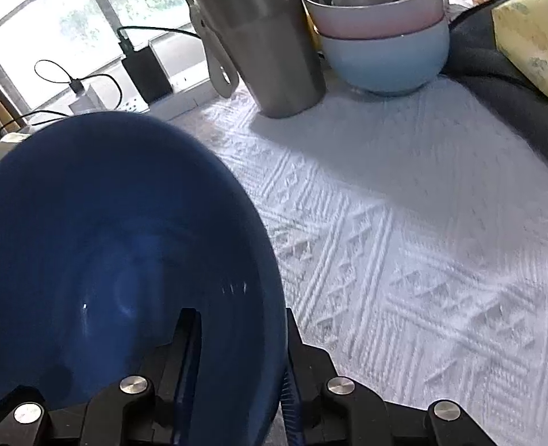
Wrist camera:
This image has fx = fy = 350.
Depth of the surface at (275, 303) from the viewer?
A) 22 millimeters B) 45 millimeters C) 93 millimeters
C
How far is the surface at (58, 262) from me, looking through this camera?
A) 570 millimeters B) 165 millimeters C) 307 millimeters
B
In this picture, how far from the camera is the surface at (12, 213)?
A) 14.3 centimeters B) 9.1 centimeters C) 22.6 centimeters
A
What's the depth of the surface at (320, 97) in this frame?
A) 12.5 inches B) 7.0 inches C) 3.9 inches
A
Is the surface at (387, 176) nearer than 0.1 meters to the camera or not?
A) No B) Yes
A
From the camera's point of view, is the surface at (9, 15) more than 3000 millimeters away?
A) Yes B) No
B
